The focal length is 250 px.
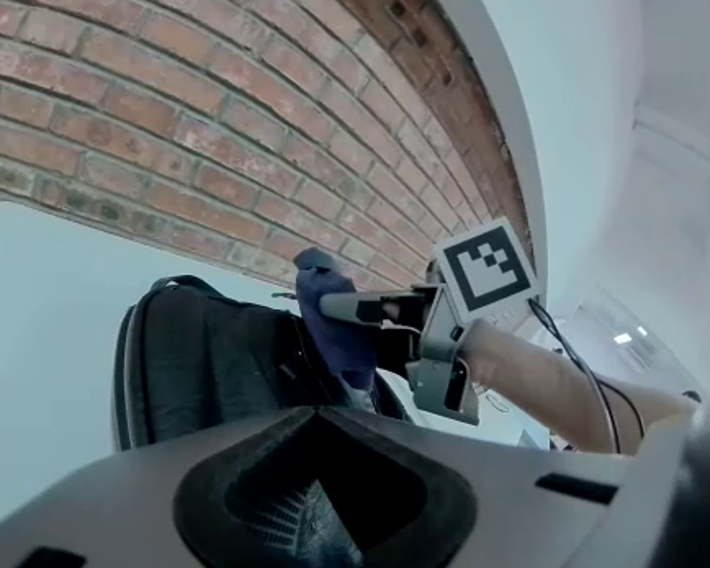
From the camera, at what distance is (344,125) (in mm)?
433

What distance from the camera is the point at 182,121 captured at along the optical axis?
283 millimetres

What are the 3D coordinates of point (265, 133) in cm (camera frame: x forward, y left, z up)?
(36.8, 14.4, 26.1)

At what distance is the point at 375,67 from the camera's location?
1.284 feet

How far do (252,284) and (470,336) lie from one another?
443 mm

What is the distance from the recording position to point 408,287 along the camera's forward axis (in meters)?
0.88

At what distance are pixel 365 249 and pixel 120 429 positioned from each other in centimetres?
62.2

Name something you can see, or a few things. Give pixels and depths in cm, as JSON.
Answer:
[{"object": "backpack", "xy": [206, 360], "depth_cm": 13.1}, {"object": "cloth", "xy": [332, 324], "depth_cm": 25.0}]

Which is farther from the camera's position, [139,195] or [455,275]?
[139,195]

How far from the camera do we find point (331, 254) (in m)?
0.61

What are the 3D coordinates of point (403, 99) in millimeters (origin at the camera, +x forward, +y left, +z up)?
(460, -114, 389)

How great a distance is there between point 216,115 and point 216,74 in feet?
0.21

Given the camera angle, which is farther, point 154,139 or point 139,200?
point 139,200

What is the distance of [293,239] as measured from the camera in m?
0.52

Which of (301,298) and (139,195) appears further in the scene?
(139,195)

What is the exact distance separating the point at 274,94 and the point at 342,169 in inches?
7.85

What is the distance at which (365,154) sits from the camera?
49.5 centimetres

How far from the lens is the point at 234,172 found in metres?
0.38
